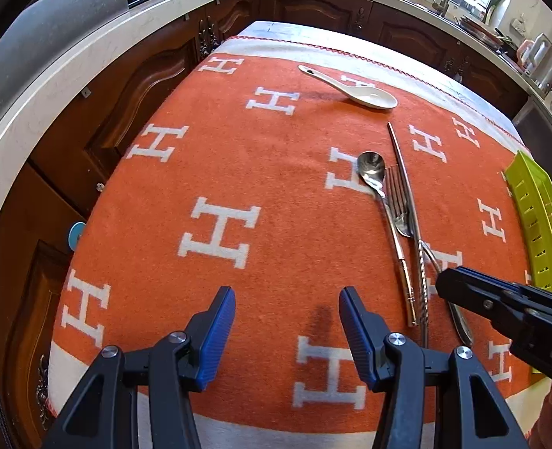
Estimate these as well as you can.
Prompt: In this image, which is closer: the spot at (251, 235) or the spot at (95, 193)?
Response: That would be the spot at (251, 235).

Prompt: farther from camera: the spot at (400, 298) or the spot at (293, 164)?
Response: The spot at (293, 164) is further away.

Prompt: Distance of the spot at (128, 364) from camera < 15cm? (Y/N)
Response: Y

Prompt: In terms of distance to the camera, which is greater: the spot at (443, 365) or the spot at (250, 211)?
Response: It would be the spot at (250, 211).

Prompt: Estimate the true distance between the spot at (251, 235) and the spot at (250, 211).
Response: About 1.8cm, straight-line.

